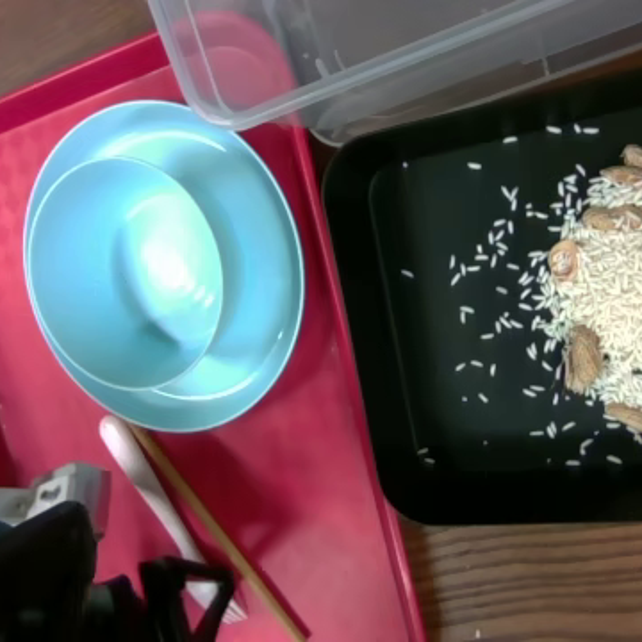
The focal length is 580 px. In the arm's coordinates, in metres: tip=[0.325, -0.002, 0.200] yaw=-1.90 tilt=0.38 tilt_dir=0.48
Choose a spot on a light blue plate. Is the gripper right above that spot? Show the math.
Light blue plate: at (148, 131)
Where the gripper would land: (486, 322)
Error right in the image ≈ -0.185 m
Error up in the image ≈ 0.099 m
Image right, in the arm's axes = (cos(yaw), sin(yaw)) = (cos(-1.90), sin(-1.90)) = (-0.323, -0.946)
Image up, in the arm's axes = (-sin(yaw), cos(yaw)) = (0.946, -0.323)
Move = error right × image right + error up × image up = -0.185 × (-0.323, -0.946) + 0.099 × (0.946, -0.323) = (0.153, 0.143) m
Target = tip + move = (0.325, -0.002) + (0.153, 0.143) = (0.478, 0.141) m
Length of the move = √(0.153² + 0.143²) = 0.209 m
Lined up (within 0.02 m)? 0.209 ≥ 0.02, so no
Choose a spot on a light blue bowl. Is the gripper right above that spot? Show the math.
Light blue bowl: at (123, 264)
Where the gripper would land: (486, 322)
Error right in the image ≈ -0.214 m
Error up in the image ≈ 0.024 m
Image right, in the arm's axes = (cos(yaw), sin(yaw)) = (cos(-1.90), sin(-1.90)) = (-0.323, -0.946)
Image up, in the arm's axes = (-sin(yaw), cos(yaw)) = (0.946, -0.323)
Move = error right × image right + error up × image up = -0.214 × (-0.323, -0.946) + 0.024 × (0.946, -0.323) = (0.092, 0.195) m
Target = tip + move = (0.325, -0.002) + (0.092, 0.195) = (0.417, 0.193) m
Length of the move = √(0.092² + 0.195²) = 0.216 m
Lined up (within 0.02 m)? 0.216 ≥ 0.02, so no
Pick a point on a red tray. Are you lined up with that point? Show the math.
Red tray: at (279, 471)
Where the gripper would land: (486, 322)
Error right in the image ≈ -0.119 m
Error up in the image ≈ -0.098 m
Image right, in the arm's axes = (cos(yaw), sin(yaw)) = (cos(-1.90), sin(-1.90)) = (-0.323, -0.946)
Image up, in the arm's axes = (-sin(yaw), cos(yaw)) = (0.946, -0.323)
Move = error right × image right + error up × image up = -0.119 × (-0.323, -0.946) + (-0.098) × (0.946, -0.323) = (-0.054, 0.144) m
Target = tip + move = (0.325, -0.002) + (-0.054, 0.144) = (0.271, 0.142) m
Length of the move = √((-0.054)² + 0.144²) = 0.154 m
Lined up (within 0.02 m)? 0.154 ≥ 0.02, so no
